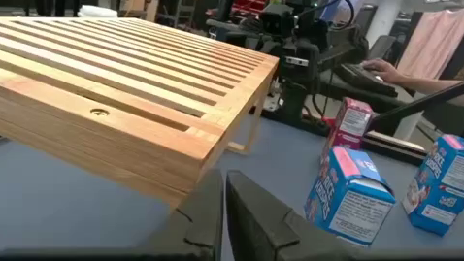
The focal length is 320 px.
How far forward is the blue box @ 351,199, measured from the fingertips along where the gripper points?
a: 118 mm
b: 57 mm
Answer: a: 118 mm
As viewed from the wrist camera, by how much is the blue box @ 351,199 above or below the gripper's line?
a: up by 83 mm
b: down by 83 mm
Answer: b: down by 83 mm
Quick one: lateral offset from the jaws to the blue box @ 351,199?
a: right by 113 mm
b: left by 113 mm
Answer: a: right by 113 mm
